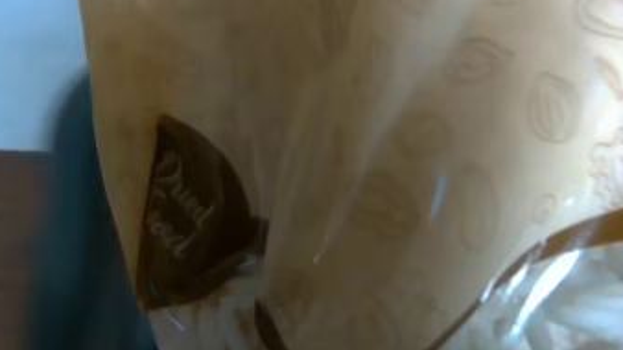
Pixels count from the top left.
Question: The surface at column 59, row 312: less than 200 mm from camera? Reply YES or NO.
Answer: NO

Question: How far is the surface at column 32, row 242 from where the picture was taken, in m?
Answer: 0.506 m

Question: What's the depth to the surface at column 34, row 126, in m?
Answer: 0.531 m

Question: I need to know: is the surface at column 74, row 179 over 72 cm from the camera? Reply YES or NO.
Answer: NO

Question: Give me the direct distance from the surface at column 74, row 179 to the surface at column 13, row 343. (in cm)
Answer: 16.2 cm

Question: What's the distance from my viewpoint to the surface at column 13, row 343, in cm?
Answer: 45.4 cm

